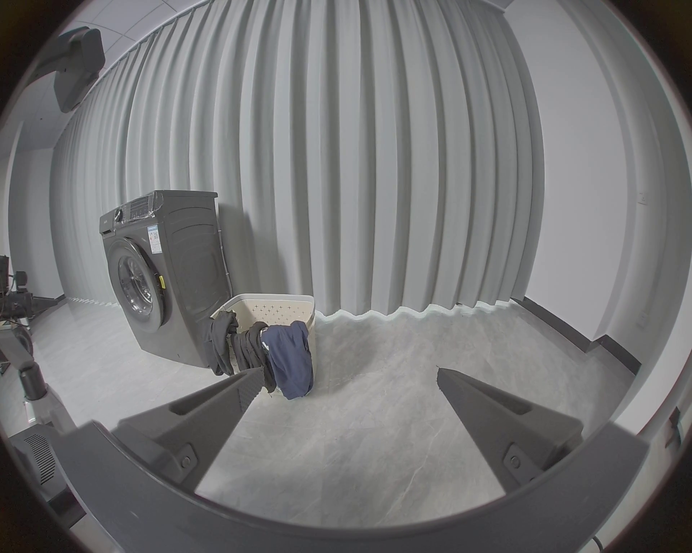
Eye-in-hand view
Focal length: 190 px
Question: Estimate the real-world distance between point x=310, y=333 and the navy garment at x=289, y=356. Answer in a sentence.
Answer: Point x=310, y=333 and the navy garment at x=289, y=356 are 16.1 cm apart.

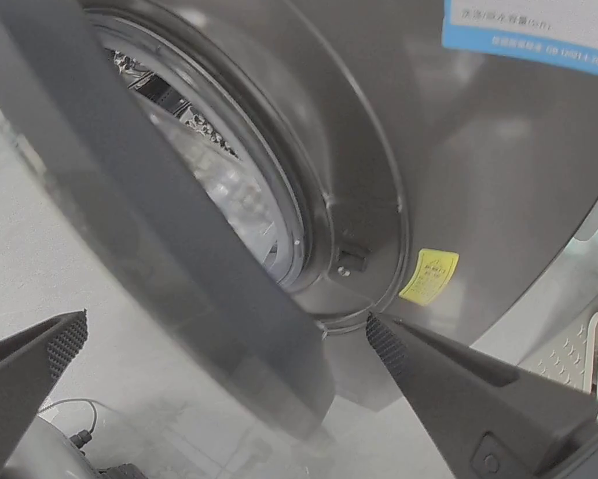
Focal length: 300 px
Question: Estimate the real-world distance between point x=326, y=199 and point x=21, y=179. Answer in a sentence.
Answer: Point x=326, y=199 and point x=21, y=179 are 162.3 cm apart.

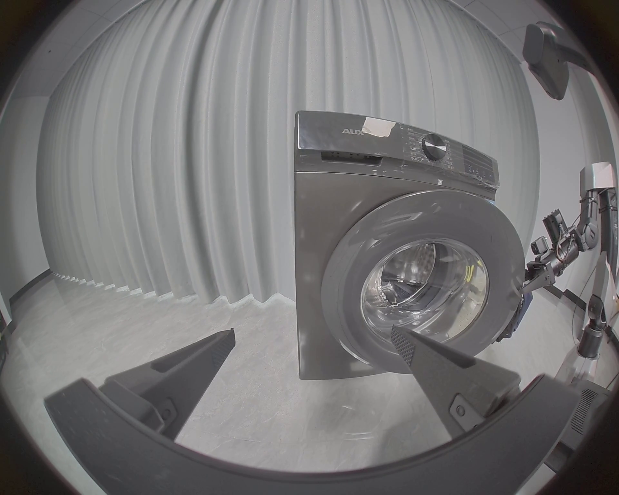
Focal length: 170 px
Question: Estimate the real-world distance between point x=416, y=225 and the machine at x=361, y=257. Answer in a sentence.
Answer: Point x=416, y=225 and the machine at x=361, y=257 are 14.1 cm apart.

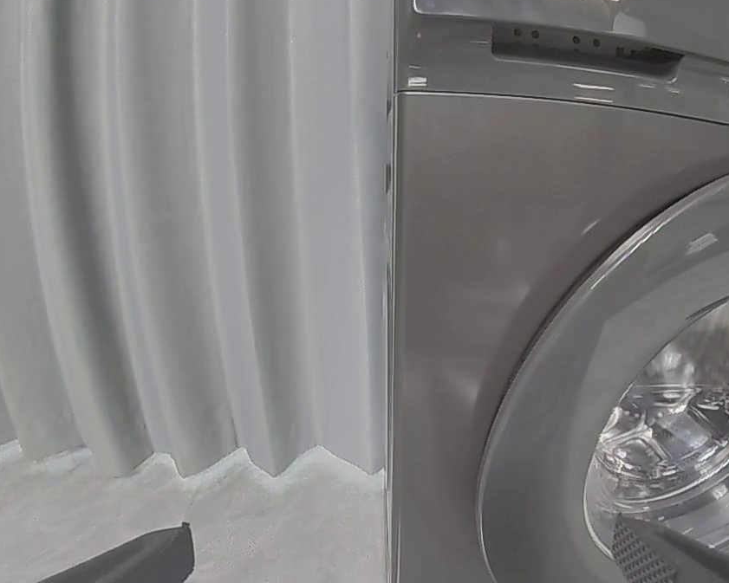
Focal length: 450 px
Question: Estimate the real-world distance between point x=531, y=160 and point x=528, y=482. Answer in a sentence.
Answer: Point x=531, y=160 and point x=528, y=482 are 21.2 cm apart.

